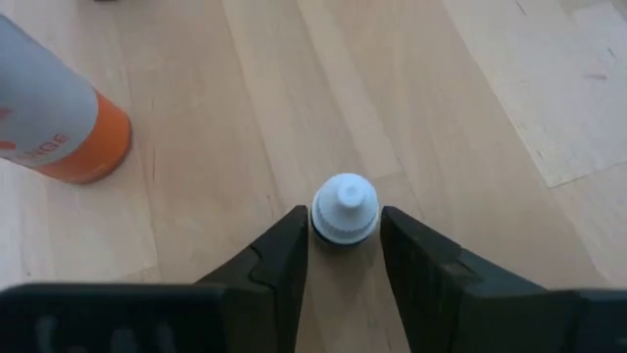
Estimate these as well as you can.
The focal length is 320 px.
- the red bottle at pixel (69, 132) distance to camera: 0.101 meters
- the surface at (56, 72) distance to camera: 0.094 meters
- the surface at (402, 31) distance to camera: 0.139 meters
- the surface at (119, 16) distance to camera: 0.149 meters
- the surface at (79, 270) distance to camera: 0.112 meters
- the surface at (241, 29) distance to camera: 0.143 meters
